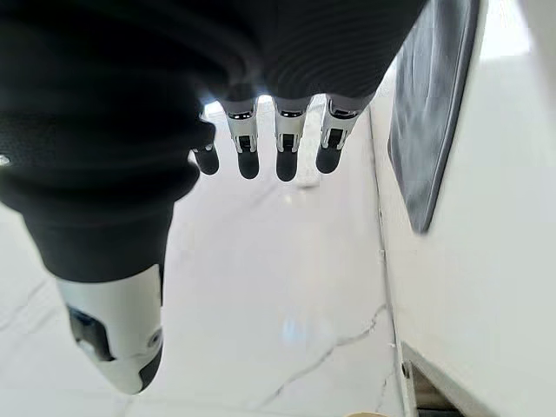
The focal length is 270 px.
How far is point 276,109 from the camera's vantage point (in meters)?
0.12

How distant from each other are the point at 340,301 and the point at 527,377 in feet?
1.83

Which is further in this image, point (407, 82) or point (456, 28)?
point (407, 82)

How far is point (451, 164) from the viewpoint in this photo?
0.21 m

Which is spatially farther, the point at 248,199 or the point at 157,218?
the point at 248,199

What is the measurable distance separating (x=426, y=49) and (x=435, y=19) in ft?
0.09

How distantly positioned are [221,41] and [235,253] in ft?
2.44

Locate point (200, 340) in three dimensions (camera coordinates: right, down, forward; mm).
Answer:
(-180, 320, 747)

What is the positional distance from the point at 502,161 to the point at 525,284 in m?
0.07

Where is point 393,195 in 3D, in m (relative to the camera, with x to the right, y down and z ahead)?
(0.218, -0.050, 0.466)

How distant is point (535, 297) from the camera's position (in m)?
0.13

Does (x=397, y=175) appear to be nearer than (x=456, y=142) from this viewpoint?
No

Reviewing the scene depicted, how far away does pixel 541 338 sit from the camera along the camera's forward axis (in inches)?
4.83

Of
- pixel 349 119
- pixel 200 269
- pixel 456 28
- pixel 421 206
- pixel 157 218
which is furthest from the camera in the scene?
pixel 200 269

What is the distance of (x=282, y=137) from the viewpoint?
6.19 inches

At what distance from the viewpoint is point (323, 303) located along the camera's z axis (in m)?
0.69

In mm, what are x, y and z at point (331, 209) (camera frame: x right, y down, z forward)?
(176, -38, 732)

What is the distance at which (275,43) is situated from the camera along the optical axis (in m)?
0.06

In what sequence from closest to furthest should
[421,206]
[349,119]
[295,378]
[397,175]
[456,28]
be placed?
[349,119], [456,28], [421,206], [397,175], [295,378]

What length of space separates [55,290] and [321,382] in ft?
2.66

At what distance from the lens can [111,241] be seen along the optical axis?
5.3 cm

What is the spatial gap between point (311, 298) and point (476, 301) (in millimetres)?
532

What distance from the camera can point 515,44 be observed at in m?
0.15
